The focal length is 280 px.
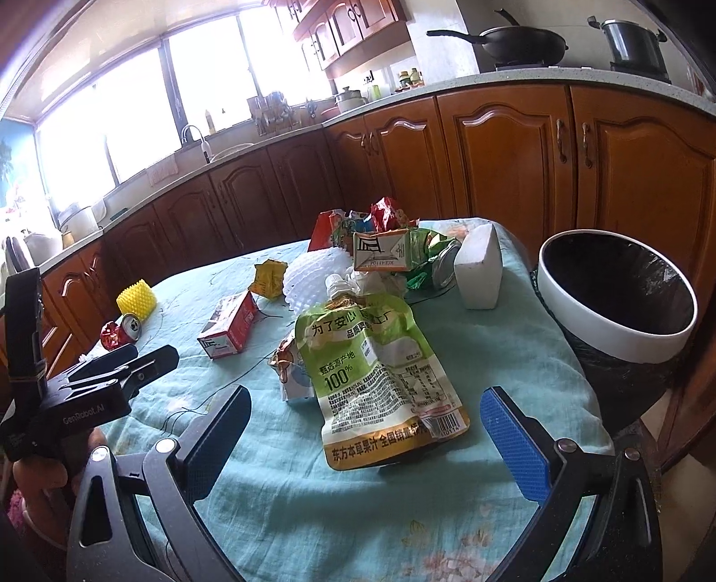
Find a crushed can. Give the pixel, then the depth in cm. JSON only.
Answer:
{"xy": [441, 269], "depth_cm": 25.3}

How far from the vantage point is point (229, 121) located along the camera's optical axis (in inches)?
57.50

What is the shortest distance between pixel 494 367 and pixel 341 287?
12.7 cm

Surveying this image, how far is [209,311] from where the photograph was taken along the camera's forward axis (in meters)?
0.37

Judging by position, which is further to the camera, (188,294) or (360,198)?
(360,198)

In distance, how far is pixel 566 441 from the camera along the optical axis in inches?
2.37

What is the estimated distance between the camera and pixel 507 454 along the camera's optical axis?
7.7 cm

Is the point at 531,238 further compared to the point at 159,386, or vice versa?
the point at 531,238

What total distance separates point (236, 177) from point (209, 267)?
981 mm

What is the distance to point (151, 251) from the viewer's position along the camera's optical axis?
1.16 m

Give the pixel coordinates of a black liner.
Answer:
(618, 296)

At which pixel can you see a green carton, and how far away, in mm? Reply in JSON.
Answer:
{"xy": [385, 253], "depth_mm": 209}

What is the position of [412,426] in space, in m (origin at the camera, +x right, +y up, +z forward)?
(0.025, -0.060, 0.128)

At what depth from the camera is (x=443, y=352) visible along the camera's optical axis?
0.657 feet

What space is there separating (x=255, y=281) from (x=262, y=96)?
1808 millimetres

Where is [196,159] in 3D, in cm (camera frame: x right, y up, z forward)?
(-111.8, 99.4, 140.2)

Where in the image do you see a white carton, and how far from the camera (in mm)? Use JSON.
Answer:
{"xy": [479, 273], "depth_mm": 206}

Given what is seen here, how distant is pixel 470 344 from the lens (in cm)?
19.8

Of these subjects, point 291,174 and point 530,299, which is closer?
point 530,299

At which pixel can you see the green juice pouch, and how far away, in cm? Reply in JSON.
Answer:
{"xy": [381, 372], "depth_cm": 15.3}

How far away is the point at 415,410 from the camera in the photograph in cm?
13.8

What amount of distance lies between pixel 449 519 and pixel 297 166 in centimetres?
160.1
